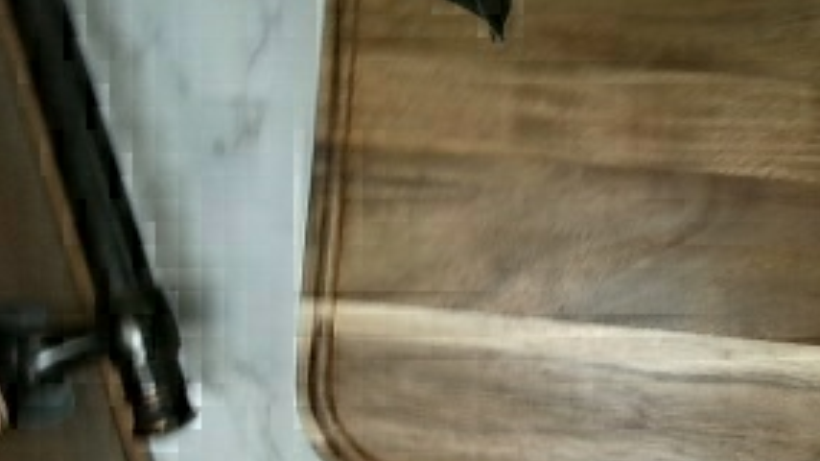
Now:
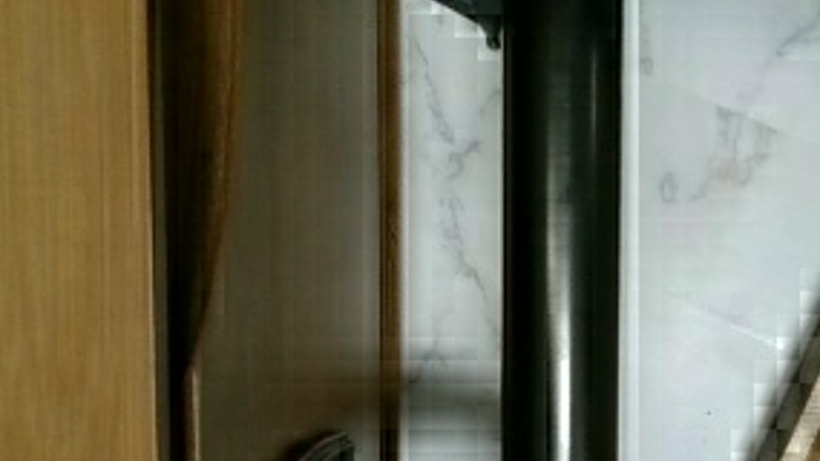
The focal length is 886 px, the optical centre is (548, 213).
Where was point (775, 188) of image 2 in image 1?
[273, 129]
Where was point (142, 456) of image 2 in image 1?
out of view
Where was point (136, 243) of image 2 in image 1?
out of view
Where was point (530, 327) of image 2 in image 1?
[81, 199]
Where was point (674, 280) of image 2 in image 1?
[238, 195]
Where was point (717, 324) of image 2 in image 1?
[267, 210]
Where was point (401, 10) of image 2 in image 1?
hidden
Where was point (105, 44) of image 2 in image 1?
out of view
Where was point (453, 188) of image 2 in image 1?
hidden
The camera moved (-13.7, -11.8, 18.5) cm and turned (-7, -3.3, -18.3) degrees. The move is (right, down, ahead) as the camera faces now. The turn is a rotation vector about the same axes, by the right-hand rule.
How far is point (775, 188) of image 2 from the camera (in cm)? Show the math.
Match in image 1: (273, 129)
Lens distortion: small
Corrected for the turn = (273, 129) rotated by (7, 3.3, 18.3) degrees = (379, -54)
Shift in x = 379 - 775 = -396 px
Pixels from centre = 379 - 548 = -169 px
Depth = (focal length * move right - pixels from centre * move ahead) / shift = (886 * (-13.7) - (-169) * 18.5) / (-396) = (-12138.2 - (-3126.5)) / (-396) = -9011.7 / (-396) = 22.8 cm
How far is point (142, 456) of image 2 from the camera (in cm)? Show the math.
Match in image 1: out of view, so can't triangulate
Estimated depth: about 11.4 cm
